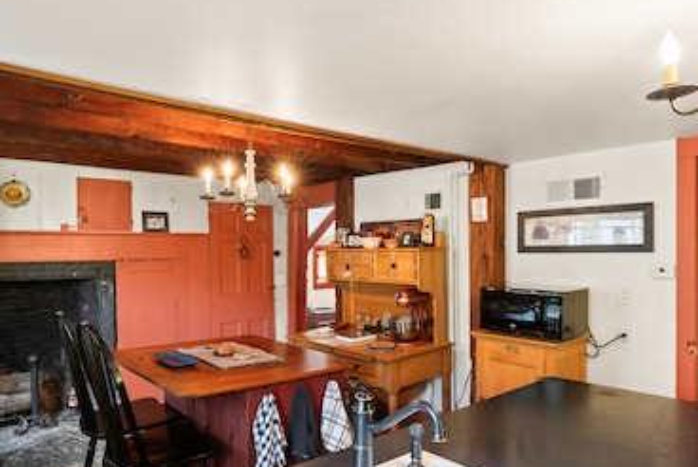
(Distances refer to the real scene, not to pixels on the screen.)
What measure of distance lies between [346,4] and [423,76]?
650 mm

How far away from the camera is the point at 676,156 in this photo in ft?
9.99

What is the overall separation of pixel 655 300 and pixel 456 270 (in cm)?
133

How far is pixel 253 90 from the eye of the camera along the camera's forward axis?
2.10 meters

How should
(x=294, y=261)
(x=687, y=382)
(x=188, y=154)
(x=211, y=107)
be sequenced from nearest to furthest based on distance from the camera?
(x=211, y=107), (x=687, y=382), (x=188, y=154), (x=294, y=261)

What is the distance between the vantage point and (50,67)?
1.84 meters

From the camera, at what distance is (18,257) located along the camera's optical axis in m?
3.65

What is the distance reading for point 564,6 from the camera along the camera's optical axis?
1.40 m

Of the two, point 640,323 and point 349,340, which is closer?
point 640,323

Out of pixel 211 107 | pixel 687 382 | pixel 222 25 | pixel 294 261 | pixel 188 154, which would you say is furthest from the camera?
pixel 294 261

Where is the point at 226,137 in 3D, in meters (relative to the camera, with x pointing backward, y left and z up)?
(-3.00, 0.74, 0.57)

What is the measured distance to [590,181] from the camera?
134 inches

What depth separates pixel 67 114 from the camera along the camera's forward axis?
254 cm

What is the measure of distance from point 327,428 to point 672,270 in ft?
7.44

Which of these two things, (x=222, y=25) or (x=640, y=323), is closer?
(x=222, y=25)

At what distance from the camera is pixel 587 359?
3415mm

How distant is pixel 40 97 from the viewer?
2.19m

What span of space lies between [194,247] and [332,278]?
1.35 meters

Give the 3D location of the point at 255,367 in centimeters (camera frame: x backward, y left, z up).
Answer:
(-248, 48, -69)

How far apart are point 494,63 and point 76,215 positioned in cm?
344

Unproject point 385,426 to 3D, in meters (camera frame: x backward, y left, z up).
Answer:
(-1.19, -0.09, -0.47)

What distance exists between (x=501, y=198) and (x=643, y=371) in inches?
58.9

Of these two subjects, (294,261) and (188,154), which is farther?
(294,261)
